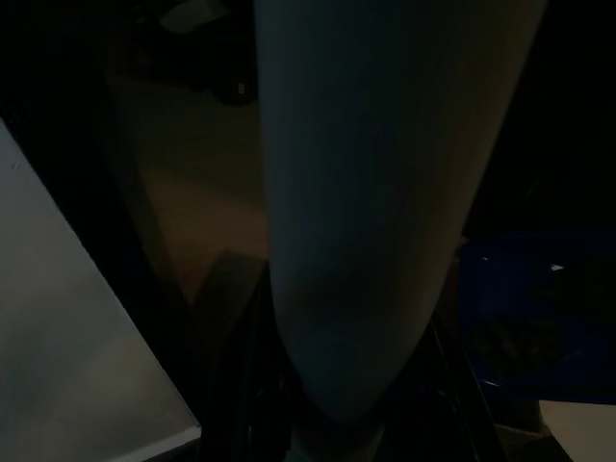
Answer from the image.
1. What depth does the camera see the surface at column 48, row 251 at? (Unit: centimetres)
24.1 cm
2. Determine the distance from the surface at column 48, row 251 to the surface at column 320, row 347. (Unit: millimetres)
243 mm
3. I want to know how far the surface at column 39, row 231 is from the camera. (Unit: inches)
9.0 in
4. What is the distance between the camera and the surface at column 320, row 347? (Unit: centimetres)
6.2 cm
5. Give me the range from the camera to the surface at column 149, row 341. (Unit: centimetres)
35.0 cm
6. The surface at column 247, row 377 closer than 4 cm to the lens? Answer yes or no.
no
